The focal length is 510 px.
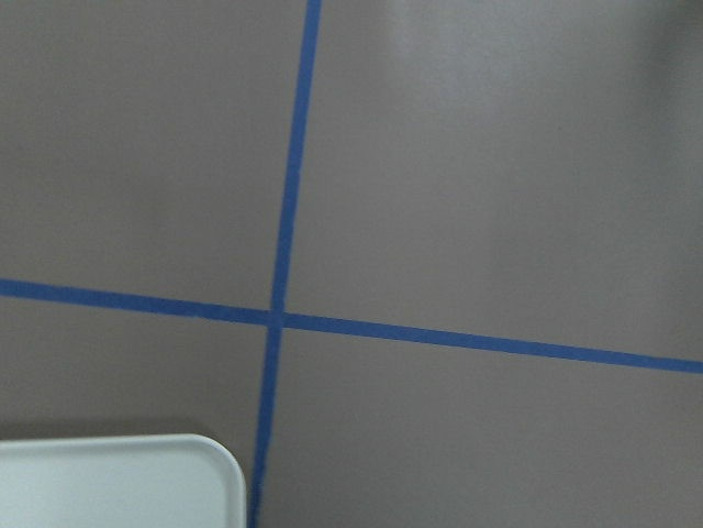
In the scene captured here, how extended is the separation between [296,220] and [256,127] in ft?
0.224

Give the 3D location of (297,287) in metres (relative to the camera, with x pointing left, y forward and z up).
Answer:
(0.036, 0.335, -0.013)

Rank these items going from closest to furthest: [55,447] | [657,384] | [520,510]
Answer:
[55,447]
[520,510]
[657,384]

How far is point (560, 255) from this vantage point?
363 millimetres

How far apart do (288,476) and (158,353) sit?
0.367 ft

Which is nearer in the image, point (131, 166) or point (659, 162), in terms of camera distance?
point (131, 166)

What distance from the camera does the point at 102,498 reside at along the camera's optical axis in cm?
30.1

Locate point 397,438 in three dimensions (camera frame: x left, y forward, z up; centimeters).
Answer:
(-2.9, 33.4, -11.2)

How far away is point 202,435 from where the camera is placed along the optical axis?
1.041 ft

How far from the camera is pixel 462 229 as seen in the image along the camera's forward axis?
1.163ft

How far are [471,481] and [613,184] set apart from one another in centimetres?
23.4

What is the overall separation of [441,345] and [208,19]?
0.888 ft

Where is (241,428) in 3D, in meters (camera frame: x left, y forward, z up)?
(0.070, 0.321, -0.101)

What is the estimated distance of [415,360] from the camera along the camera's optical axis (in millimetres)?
341

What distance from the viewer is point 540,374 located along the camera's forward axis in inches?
13.84

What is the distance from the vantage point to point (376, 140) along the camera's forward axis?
13.88 inches

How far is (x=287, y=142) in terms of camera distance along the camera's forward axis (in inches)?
13.52

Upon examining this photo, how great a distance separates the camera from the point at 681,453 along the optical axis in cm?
36.0

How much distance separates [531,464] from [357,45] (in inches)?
12.25

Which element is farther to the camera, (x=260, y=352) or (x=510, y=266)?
(x=510, y=266)

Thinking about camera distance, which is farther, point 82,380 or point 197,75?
point 197,75

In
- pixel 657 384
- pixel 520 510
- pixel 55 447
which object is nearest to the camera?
pixel 55 447
